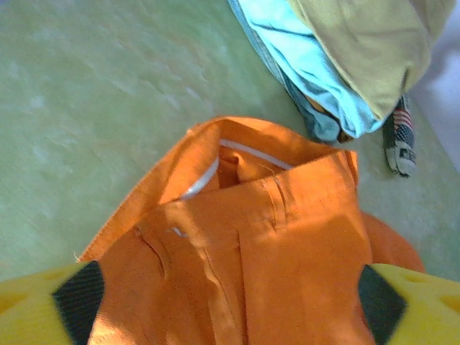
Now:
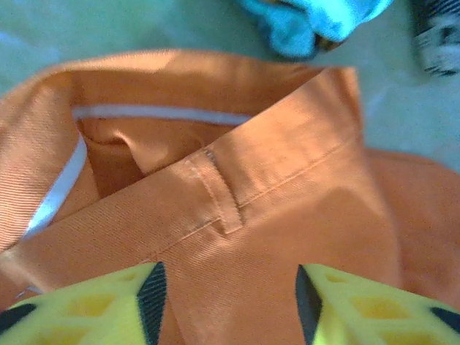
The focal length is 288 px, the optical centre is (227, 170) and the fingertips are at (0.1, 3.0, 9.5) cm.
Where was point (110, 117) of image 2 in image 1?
[231, 147]
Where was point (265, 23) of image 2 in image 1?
[313, 120]
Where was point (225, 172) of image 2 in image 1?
[282, 191]
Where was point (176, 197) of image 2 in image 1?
[254, 199]
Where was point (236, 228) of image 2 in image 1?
[282, 226]
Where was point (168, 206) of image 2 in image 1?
[249, 203]
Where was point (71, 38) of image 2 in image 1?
[219, 101]
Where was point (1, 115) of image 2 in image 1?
[193, 130]
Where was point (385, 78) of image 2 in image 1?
[368, 169]
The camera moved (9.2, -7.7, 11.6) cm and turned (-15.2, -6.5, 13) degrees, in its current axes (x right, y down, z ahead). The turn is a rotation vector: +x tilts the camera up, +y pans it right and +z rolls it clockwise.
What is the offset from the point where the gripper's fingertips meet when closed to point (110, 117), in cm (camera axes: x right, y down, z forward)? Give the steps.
Match in image 1: (231, 147)
Lens distortion: small
With the camera's turn undone = (231, 147) rotated by (15.2, 6.5, -13) degrees = (250, 62)
Disparity in x = 250 - 110 = 140 px
Pixels from centre = 250 - 227 = 23 px
Depth = (focal length * move right - pixels from centre * move ahead) / disparity = (288 * 9.2 - 23 * 11.6) / 140 = (2649.6 - 266.8) / 140 = 2382.8 / 140 = 17.0 cm
Right of the camera = (x - centre x) * depth / focal length = (110 - 227) * 17.0 / 288 = -6.9 cm
Down from the camera = (y - centre y) * depth / focal length = (117 - 170) * 17.0 / 288 = -3.1 cm
From the fingertips = (right, down, depth) - fingertips = (-6.9, -3.1, 17.0) - (0.1, 3.0, 9.5) = (-7.0, -6.1, 7.5) cm
Between the fingers? no
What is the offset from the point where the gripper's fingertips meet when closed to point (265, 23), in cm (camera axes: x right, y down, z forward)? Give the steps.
Match in image 1: (313, 120)
Lens distortion: small
With the camera's turn undone = (313, 120) rotated by (15.2, 6.5, -13) degrees = (335, 6)
Disparity in x = 335 - 265 = 70 px
Pixels from centre = 335 - 227 = 108 px
Depth = (focal length * move right - pixels from centre * move ahead) / disparity = (288 * 9.2 - 108 * 11.6) / 70 = (2649.6 - 1252.8) / 70 = 1396.8 / 70 = 20.0 cm
Right of the camera = (x - centre x) * depth / focal length = (265 - 227) * 20.0 / 288 = 2.6 cm
Down from the camera = (y - centre y) * depth / focal length = (23 - 170) * 20.0 / 288 = -10.2 cm
From the fingertips = (right, down, depth) - fingertips = (2.6, -10.2, 20.0) - (0.1, 3.0, 9.5) = (2.5, -13.2, 10.5) cm
Between the fingers? no
